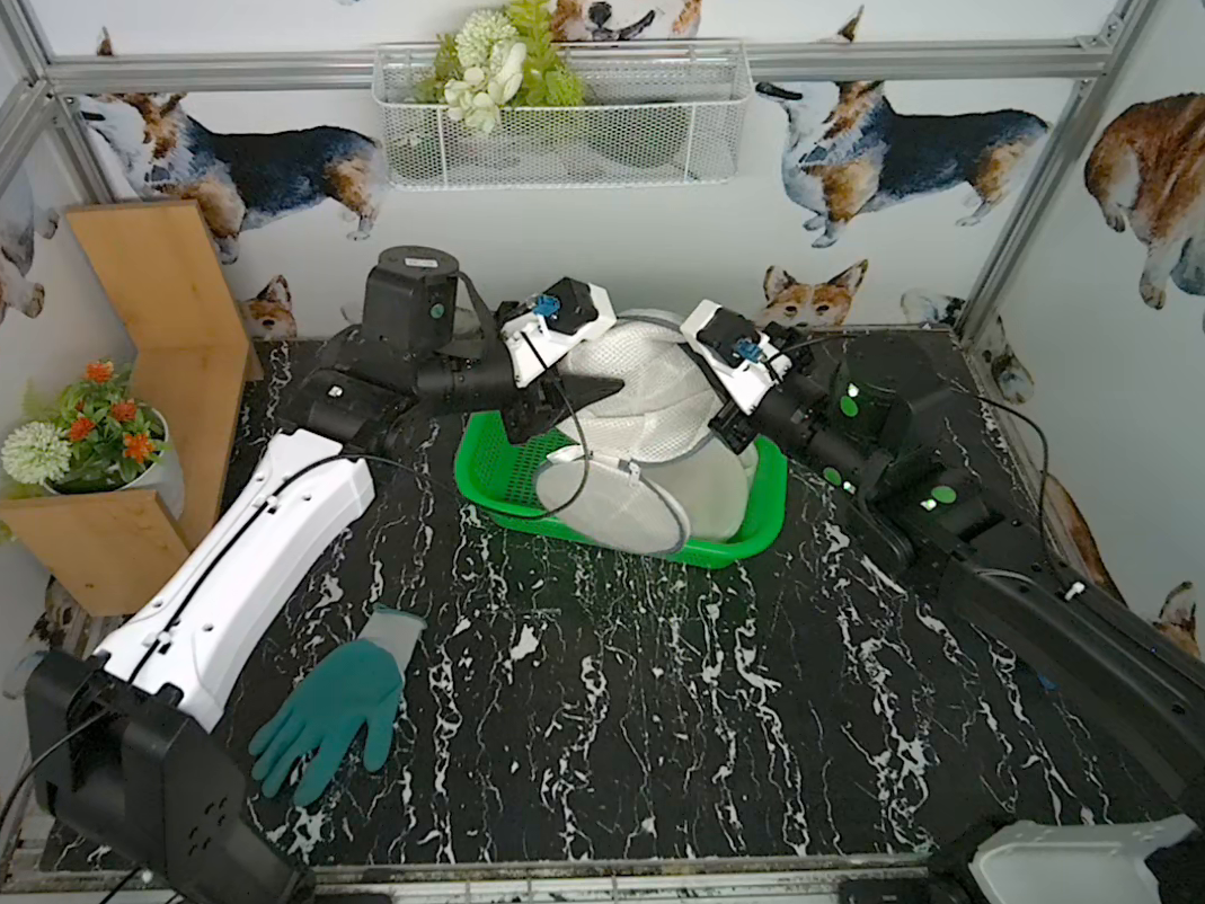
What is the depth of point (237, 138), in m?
1.03
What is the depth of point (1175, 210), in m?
0.90
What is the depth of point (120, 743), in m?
0.48
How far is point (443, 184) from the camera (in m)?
0.93
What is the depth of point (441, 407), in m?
0.63
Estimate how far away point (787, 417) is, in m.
0.64
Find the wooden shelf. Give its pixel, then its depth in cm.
(167, 283), 105.0 cm
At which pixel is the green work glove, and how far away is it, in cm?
(347, 685), 91.1 cm
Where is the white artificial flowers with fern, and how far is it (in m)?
(494, 62), 0.807 m
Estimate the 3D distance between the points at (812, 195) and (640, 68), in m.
0.32
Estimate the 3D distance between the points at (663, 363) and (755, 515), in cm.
35.6
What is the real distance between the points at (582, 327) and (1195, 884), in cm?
47.0
